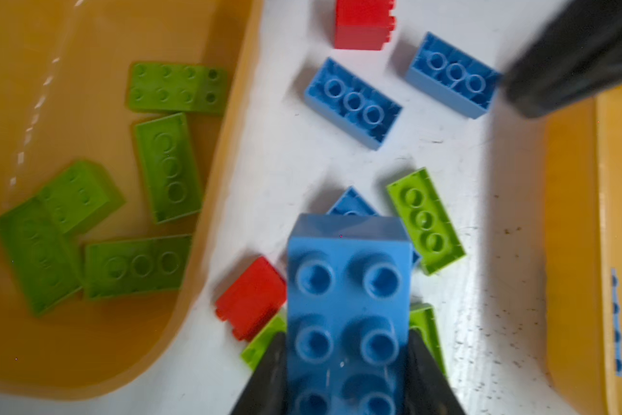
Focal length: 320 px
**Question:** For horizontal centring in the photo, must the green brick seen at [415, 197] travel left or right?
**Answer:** left

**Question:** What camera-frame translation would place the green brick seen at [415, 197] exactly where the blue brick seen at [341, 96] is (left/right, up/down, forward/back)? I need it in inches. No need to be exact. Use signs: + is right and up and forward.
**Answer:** [-2, 3, 0]

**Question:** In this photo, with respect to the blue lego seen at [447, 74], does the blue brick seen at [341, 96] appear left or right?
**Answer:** left

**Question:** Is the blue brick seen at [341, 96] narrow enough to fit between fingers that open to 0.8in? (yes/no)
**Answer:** no

